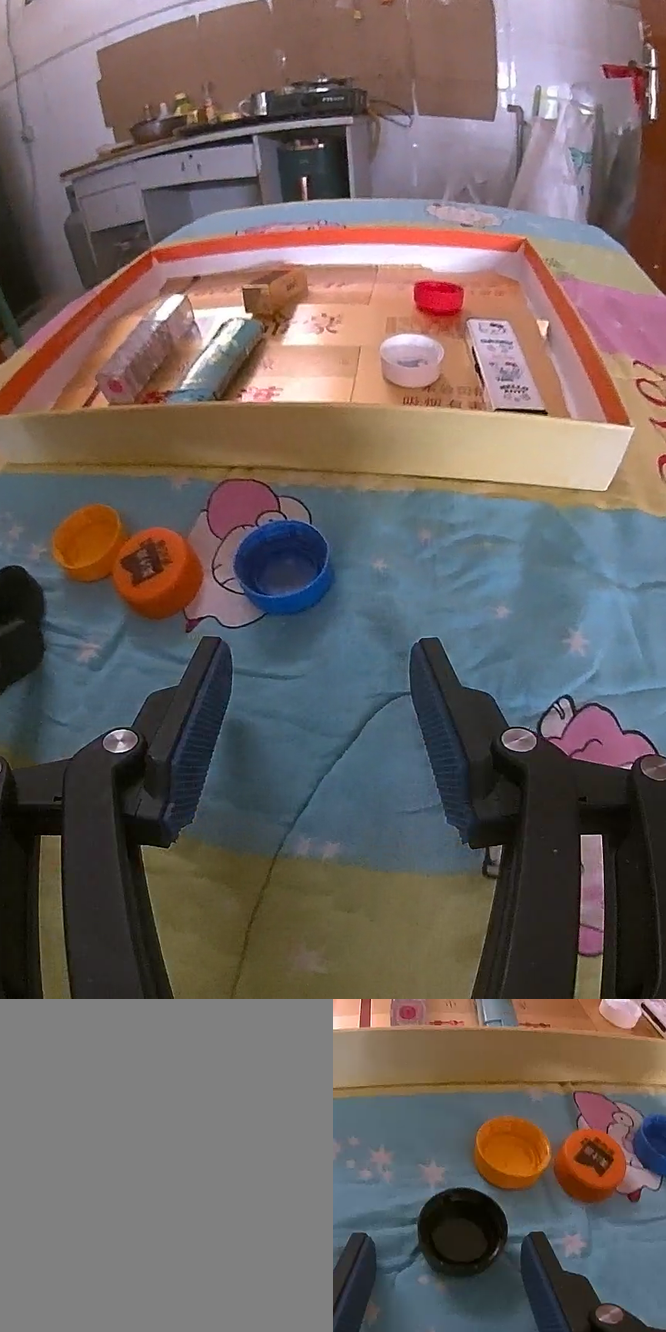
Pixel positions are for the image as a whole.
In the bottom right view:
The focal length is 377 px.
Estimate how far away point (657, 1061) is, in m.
0.187
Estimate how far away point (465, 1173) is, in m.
0.150
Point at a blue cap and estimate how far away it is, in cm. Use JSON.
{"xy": [663, 1144], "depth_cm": 16.4}
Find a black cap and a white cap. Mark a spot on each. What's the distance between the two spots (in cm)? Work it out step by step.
Black cap: pixel (463, 1233), depth ≈ 12.9 cm
White cap: pixel (619, 1008), depth ≈ 23.2 cm
Difference in the image plane ≈ 17.0 cm
Depth difference = 23.2 − 12.9 = 10.3 cm
Distance = √(difference in the image plane² + depth difference²) = √(17.0² + 10.3²) = 19.9 cm
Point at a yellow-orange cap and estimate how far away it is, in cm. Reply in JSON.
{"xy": [511, 1151], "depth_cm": 15.2}
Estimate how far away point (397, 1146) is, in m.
0.155
